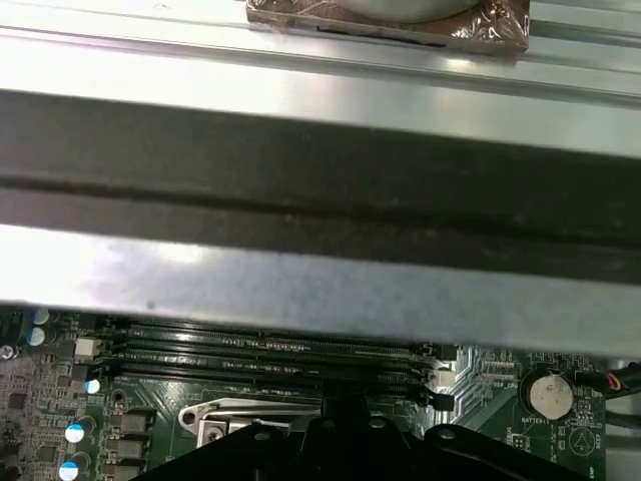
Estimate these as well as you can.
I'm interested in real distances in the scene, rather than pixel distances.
The point at (593, 397) and the point at (565, 40) are 200 millimetres apart.
Looking through the camera, the point at (117, 28) is about 219 millimetres away.
The image puts the point at (523, 437) at a depth of 180 millimetres.
The distance between the lens and the point at (193, 41) is 220 millimetres.
